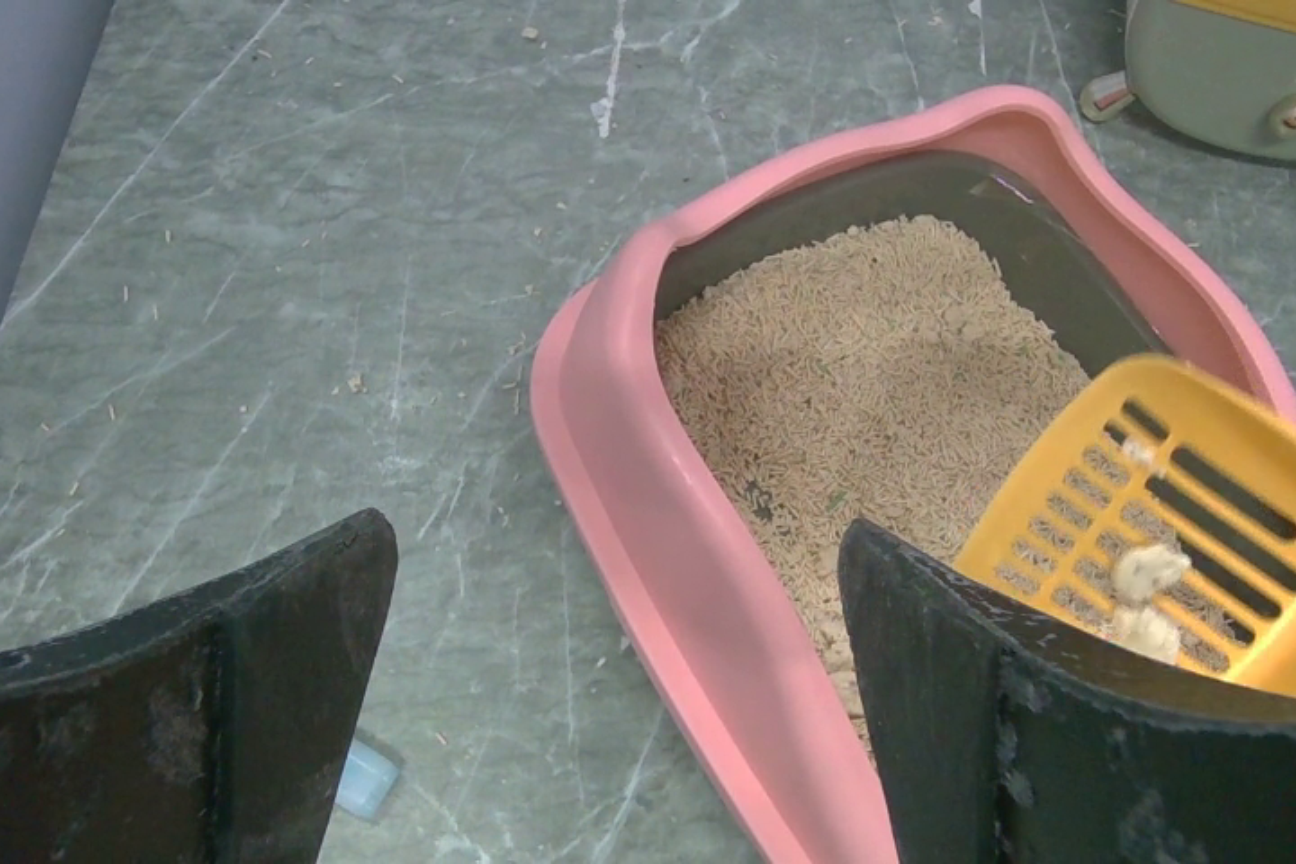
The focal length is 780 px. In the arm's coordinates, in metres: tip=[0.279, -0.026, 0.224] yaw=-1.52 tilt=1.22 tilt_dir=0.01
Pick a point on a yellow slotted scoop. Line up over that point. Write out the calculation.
Yellow slotted scoop: at (1165, 463)
Going straight down, the gripper lands at: (580, 630)
Offset right in the picture ≈ 0.166 m
Offset up in the picture ≈ 0.037 m
Picture right, in the arm's axes = (cos(yaw), sin(yaw)) = (cos(-1.52), sin(-1.52)) = (0.051, -0.999)
Picture up, in the arm's axes = (-sin(yaw), cos(yaw)) = (0.999, 0.051)
Move = offset right × picture right + offset up × picture up = 0.166 × (0.051, -0.999) + 0.037 × (0.999, 0.051) = (0.045, -0.164) m
New position = tip + move = (0.279, -0.026) + (0.045, -0.164) = (0.324, -0.190) m
Distance to move = √(0.045² + (-0.164)²) = 0.170 m
Lined up already (within 0.02 m)? 0.170 ≥ 0.02, so no
